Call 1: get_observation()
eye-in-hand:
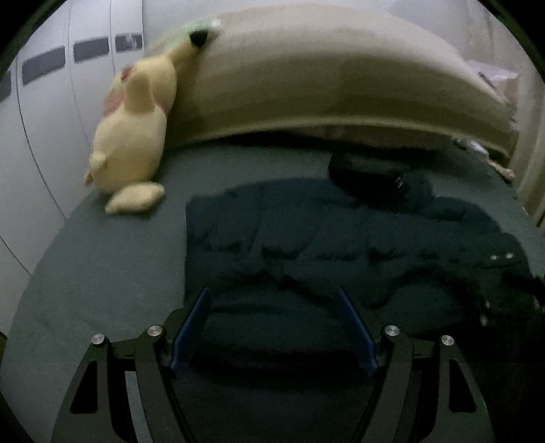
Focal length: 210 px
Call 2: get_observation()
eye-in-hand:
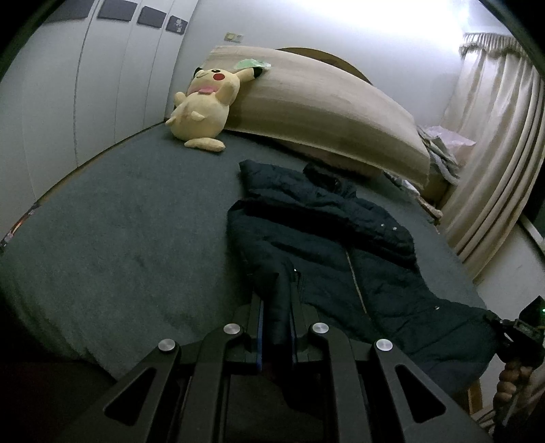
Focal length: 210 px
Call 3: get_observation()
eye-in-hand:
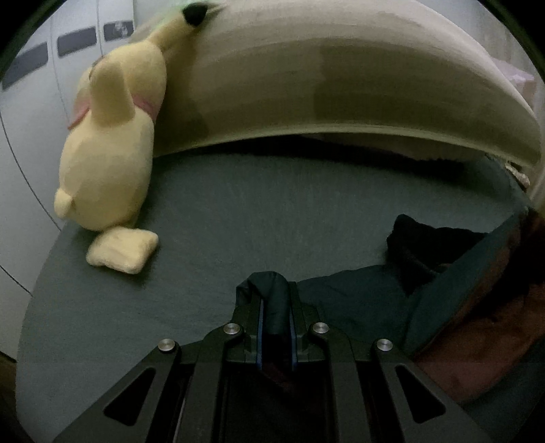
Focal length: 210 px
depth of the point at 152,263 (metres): 0.207
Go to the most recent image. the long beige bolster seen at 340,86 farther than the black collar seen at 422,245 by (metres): 0.086
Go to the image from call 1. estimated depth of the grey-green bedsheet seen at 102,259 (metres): 0.218
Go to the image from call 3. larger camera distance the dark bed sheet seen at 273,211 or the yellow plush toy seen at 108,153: dark bed sheet
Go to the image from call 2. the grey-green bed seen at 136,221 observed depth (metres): 0.292
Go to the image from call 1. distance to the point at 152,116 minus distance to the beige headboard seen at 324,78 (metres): -0.050
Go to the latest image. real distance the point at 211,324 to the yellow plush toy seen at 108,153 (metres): 0.203
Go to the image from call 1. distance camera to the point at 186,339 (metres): 0.077
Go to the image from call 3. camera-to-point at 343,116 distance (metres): 0.281
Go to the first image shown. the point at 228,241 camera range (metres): 0.176
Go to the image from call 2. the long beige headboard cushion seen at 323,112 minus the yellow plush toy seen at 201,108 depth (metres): 0.178
